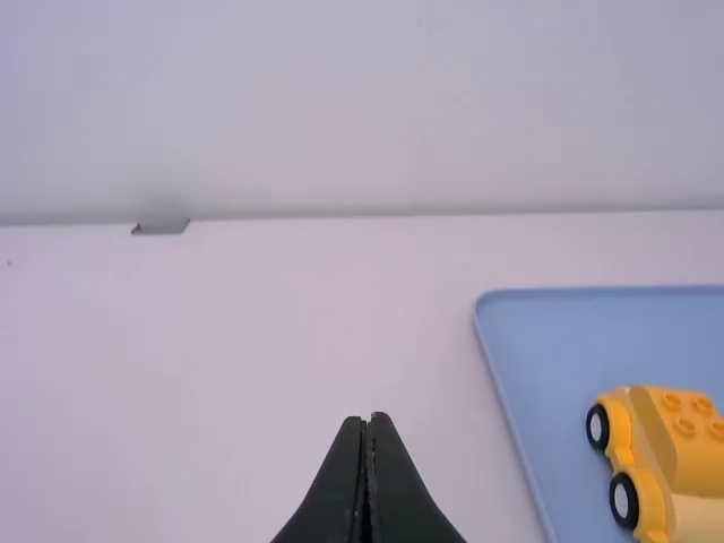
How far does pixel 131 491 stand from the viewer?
0.271 m

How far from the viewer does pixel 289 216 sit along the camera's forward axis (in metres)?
0.586

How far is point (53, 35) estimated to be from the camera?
1.519ft

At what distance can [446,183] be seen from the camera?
1.849 feet

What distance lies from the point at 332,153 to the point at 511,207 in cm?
24.5

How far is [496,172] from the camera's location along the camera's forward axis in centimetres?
55.6

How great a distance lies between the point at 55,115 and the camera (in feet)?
1.668

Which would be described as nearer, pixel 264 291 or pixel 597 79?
pixel 264 291

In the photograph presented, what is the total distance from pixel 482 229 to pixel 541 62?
19.3cm

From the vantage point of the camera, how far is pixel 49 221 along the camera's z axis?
1.914 ft

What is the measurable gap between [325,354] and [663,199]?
1.657 feet

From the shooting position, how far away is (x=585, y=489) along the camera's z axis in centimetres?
26.6

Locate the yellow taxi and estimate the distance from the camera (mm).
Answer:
(668, 451), 231 mm

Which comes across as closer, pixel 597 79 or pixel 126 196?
pixel 597 79

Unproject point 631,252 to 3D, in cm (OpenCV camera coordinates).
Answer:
(29.9, -2.7, 49.1)

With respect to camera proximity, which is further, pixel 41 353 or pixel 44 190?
pixel 44 190

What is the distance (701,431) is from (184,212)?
564 millimetres

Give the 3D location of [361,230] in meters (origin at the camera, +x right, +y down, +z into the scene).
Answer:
(-0.002, -0.057, 0.541)
